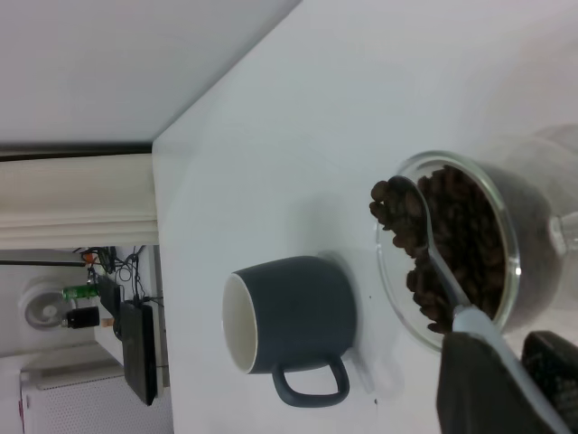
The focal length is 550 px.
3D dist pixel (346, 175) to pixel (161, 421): 272.4 centimeters
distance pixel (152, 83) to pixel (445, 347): 61.3 centimeters
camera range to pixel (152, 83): 66.9 centimeters
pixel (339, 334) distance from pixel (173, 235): 53.7 centimeters
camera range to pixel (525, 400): 9.5 centimeters
